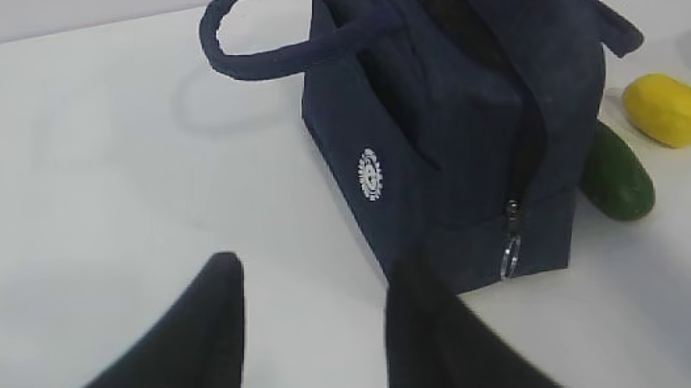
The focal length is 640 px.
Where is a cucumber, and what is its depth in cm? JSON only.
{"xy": [618, 185], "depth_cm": 46.6}
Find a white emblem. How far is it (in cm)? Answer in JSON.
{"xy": [370, 172], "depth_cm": 42.8}
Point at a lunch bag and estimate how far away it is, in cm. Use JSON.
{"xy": [451, 60], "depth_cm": 34.2}
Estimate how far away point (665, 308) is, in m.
0.425
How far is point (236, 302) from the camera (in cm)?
10.8
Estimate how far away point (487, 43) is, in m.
0.356
